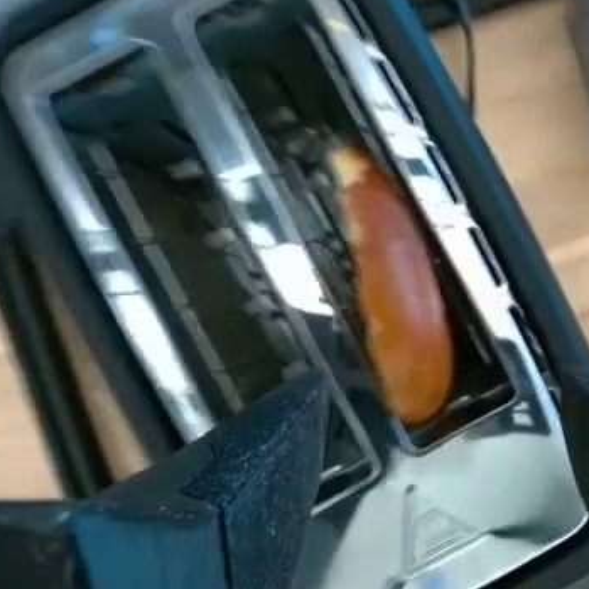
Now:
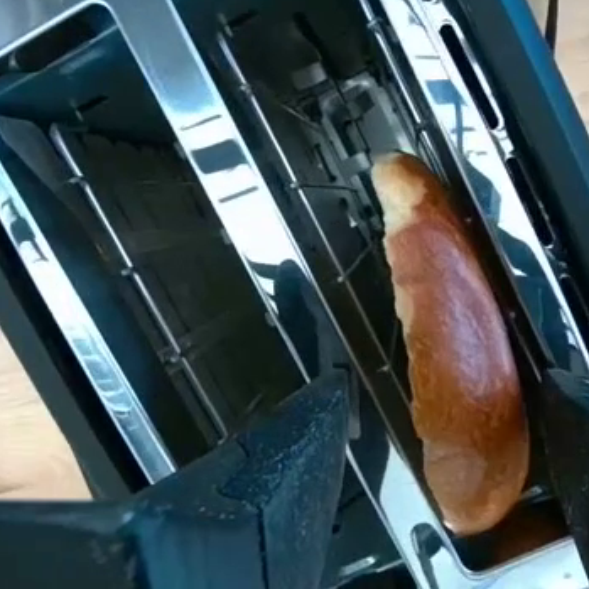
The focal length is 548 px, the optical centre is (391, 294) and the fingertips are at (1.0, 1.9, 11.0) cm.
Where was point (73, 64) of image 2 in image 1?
[123, 91]
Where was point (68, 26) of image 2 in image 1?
[124, 61]
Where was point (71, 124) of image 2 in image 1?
[109, 141]
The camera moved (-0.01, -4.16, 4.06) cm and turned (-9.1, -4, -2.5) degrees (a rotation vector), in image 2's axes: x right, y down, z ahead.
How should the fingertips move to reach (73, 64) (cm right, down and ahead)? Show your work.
Same point in image 1: (123, 91)
Lens distortion: small
Without the rotation = (123, 91) rotated by (9.1, 4, 2.5) degrees = (162, -18)
Shift in x = 162 - 73 = 89 px
Pixels from centre = 162 - 391 = -229 px
Depth = (focal length · move right - pixels from centre · move ahead) / shift = (548 · (-0.01) - (-229) · 4.06) / 89 = (-5.48 - (-929.74)) / 89 = 924.26 / 89 = 10.4 cm
Right of the camera = (x - centre x) · depth / focal length = (73 - 391) · 10.4 / 548 = -6.0 cm
Down from the camera = (y - centre y) · depth / focal length = (64 - 294) · 10.4 / 548 = -4.4 cm
From the fingertips = (right, down, depth) - fingertips = (-6.0, -4.4, 10.4) - (1.0, 1.9, 11.0) = (-7.0, -6.3, -0.6) cm
Between the fingers? no
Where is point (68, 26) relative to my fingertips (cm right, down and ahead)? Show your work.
Same point in image 1: (124, 61)
Lens distortion: small
Without the rotation = (124, 61) rotated by (9.1, 4, 2.5) degrees = (162, -52)
Shift in x = 162 - 68 = 94 px
Pixels from centre = 162 - 391 = -229 px
Depth = (focal length · move right - pixels from centre · move ahead) / shift = (548 · (-0.01) - (-229) · 4.06) / 94 = (-5.48 - (-929.74)) / 94 = 924.26 / 94 = 9.8 cm
Right of the camera = (x - centre x) · depth / focal length = (68 - 391) · 9.8 / 548 = -5.8 cm
Down from the camera = (y - centre y) · depth / focal length = (26 - 294) · 9.8 / 548 = -4.8 cm
From the fingertips = (right, down, depth) - fingertips = (-5.8, -4.8, 9.8) - (1.0, 1.9, 11.0) = (-6.8, -6.7, -1.2) cm
Between the fingers? no
